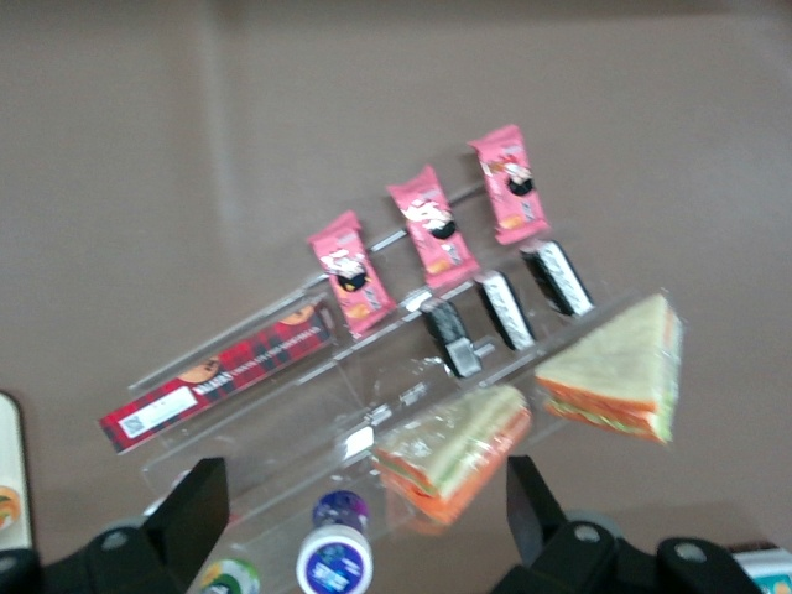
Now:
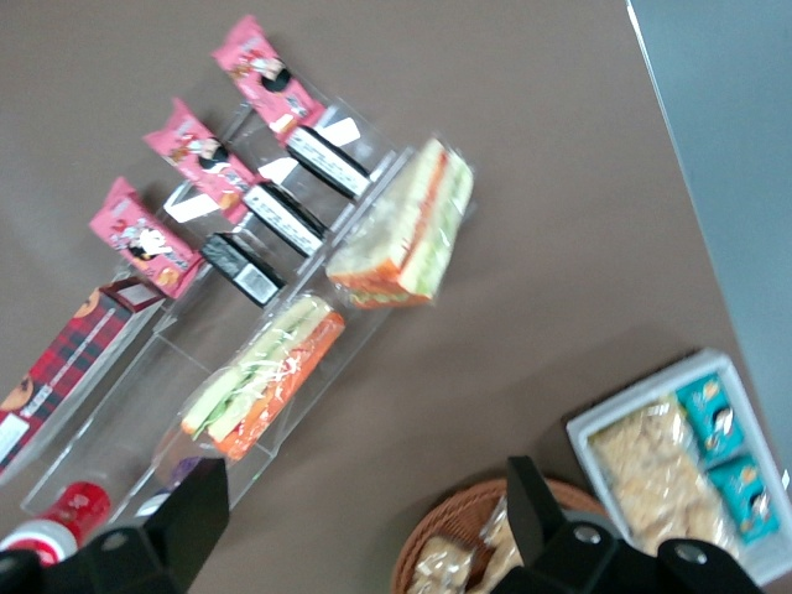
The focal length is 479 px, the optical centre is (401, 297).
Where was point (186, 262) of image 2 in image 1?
[379, 305]
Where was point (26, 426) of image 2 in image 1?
[194, 402]
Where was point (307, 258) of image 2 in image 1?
[514, 350]
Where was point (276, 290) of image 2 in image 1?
[478, 369]
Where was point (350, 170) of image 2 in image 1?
[579, 291]
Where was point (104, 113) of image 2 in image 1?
[347, 148]
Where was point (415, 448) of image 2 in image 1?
[487, 542]
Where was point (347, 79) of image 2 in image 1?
[558, 199]
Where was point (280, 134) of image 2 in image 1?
[505, 229]
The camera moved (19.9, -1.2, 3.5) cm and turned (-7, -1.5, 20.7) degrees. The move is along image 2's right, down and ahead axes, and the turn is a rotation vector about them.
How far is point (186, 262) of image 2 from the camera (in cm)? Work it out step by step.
Match in image 1: (379, 305)
Lens distortion: small
Without the rotation = (379, 305) rotated by (7, 1.5, -20.7) degrees = (385, 253)
Shift in x = 385 - 186 = 199 px
Pixels from centre = 385 - 401 = -16 px
Depth = (focal length * move right - pixels from centre * move ahead) / shift = (479 * 19.9 - (-16) * 3.5) / 199 = (9532.1 - (-56)) / 199 = 9588.1 / 199 = 48.2 cm
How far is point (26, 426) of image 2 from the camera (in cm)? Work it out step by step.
Match in image 1: (194, 402)
Lens distortion: small
Without the rotation = (194, 402) rotated by (7, 1.5, -20.7) degrees = (252, 404)
Shift in x = 252 - 26 = 226 px
Pixels from centre = 252 - 401 = -149 px
Depth = (focal length * move right - pixels from centre * move ahead) / shift = (479 * 19.9 - (-149) * 3.5) / 226 = (9532.1 - (-521.5)) / 226 = 10053.6 / 226 = 44.5 cm
